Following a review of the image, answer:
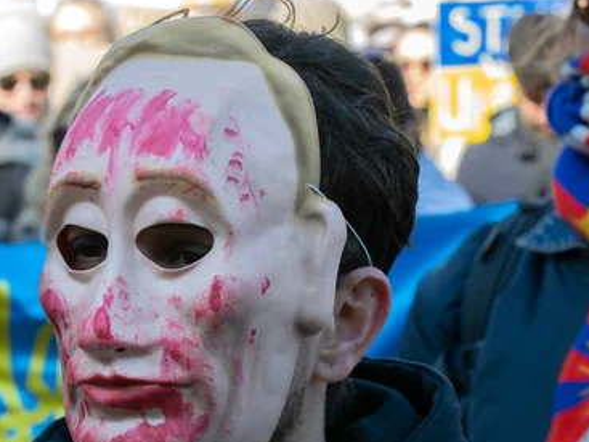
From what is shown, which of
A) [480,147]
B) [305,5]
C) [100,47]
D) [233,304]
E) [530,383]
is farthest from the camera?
[100,47]

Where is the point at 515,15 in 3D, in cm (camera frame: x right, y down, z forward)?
(92, -86, 649)

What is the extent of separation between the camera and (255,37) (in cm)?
187

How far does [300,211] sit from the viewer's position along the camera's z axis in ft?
5.87

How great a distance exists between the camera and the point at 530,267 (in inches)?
118

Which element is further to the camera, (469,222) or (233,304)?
(469,222)

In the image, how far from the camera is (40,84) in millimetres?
7151

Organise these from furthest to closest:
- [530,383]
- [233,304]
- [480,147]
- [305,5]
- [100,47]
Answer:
1. [100,47]
2. [480,147]
3. [305,5]
4. [530,383]
5. [233,304]

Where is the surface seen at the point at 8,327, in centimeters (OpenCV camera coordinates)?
(-79, 29, 423)

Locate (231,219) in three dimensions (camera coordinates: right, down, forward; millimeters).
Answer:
(-70, -2, 1727)

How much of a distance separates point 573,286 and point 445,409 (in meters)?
1.14

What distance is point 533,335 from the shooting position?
2.92 metres

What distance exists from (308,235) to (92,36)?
22.7ft

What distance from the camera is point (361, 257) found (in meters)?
1.89

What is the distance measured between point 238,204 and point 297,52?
27 centimetres

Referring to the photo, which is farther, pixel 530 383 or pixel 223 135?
pixel 530 383

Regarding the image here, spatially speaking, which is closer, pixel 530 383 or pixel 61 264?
pixel 61 264

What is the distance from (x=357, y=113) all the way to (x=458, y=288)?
1.21 m

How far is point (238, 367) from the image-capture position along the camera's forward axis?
1731 millimetres

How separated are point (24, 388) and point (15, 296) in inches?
10.3

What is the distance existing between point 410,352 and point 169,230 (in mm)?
1381

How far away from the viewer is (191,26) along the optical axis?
6.09 feet

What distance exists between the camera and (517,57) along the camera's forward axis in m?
4.47
